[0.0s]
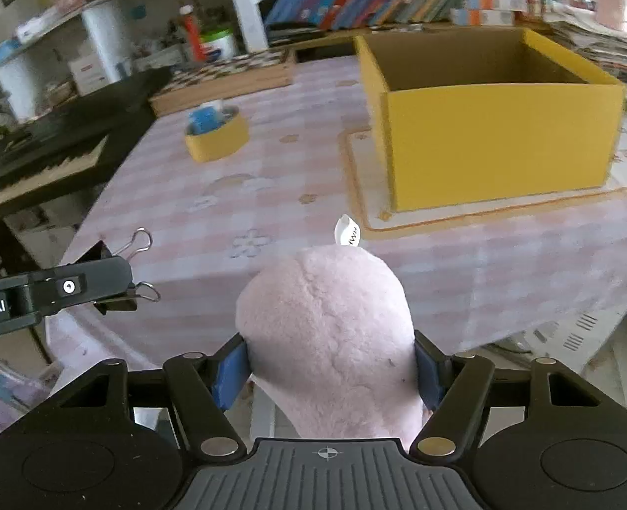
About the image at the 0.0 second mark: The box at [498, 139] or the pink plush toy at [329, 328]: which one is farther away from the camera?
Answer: the box
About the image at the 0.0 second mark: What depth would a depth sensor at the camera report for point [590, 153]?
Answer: 27.0 cm
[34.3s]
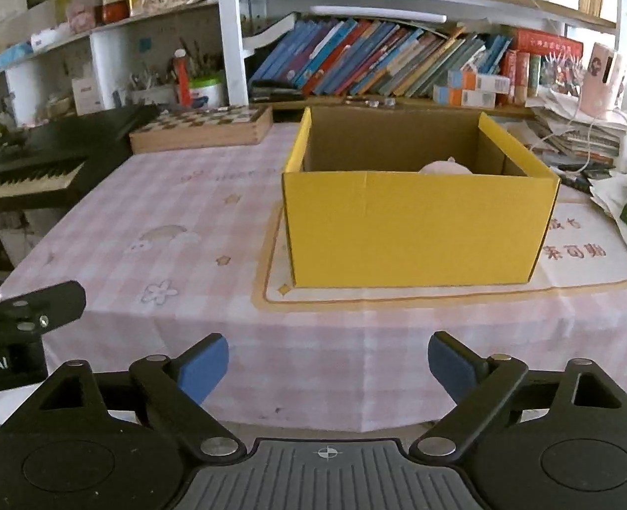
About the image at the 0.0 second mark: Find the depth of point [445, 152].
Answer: 28.2 cm
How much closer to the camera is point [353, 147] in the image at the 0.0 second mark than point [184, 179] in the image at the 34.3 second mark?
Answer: 15.0 cm
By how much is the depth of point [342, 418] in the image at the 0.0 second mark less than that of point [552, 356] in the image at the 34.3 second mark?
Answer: 21.7 cm
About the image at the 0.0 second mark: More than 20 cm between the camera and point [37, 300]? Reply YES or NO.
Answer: NO
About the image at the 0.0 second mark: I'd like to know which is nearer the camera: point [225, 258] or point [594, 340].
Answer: point [225, 258]
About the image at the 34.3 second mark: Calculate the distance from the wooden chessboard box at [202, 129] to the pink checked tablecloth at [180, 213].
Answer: 26.7 cm
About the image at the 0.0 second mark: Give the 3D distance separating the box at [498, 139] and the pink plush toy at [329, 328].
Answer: 24.5 cm
